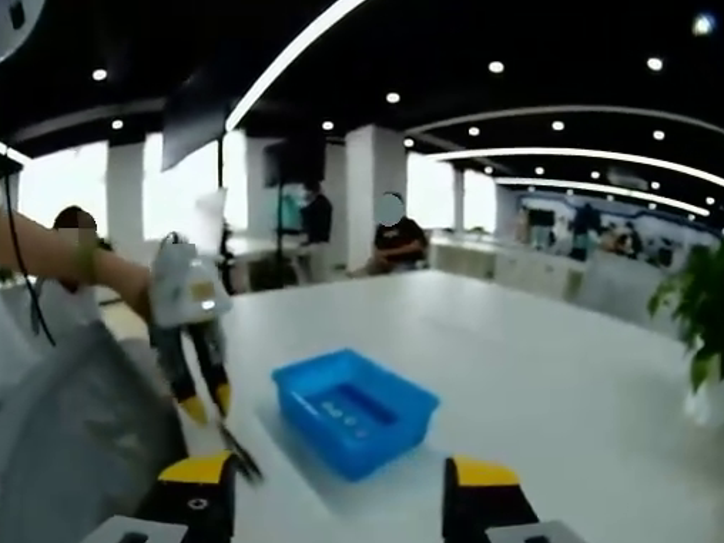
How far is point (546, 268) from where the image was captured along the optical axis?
7.453ft

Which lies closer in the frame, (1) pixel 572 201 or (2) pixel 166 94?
(2) pixel 166 94

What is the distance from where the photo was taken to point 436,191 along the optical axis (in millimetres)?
5377

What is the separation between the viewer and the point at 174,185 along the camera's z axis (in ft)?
11.316

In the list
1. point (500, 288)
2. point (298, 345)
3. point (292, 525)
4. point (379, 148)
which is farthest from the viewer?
point (379, 148)

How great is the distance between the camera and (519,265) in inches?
98.31

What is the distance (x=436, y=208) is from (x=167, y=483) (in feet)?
18.693

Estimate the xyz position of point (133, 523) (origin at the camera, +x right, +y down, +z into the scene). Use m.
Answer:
(-0.055, 0.059, 0.037)

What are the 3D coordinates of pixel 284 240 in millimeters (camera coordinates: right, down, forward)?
(-640, -269, 2458)

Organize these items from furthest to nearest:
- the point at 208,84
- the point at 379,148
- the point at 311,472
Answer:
the point at 379,148 > the point at 208,84 > the point at 311,472

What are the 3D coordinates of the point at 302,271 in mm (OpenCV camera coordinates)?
(-498, -3, 2527)

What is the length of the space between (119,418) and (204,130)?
3.035ft

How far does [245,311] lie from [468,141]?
492.5 centimetres

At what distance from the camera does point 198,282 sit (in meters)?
0.247

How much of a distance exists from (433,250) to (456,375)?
3060mm

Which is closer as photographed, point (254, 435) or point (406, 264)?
point (254, 435)

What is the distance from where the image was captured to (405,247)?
2.603 m

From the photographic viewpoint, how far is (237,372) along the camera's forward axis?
426 millimetres

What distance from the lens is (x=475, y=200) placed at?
5695 mm

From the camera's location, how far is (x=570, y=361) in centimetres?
48.0

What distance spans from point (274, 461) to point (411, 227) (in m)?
2.472

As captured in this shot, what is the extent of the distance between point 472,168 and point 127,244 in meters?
6.061

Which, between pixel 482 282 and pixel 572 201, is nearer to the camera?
pixel 482 282
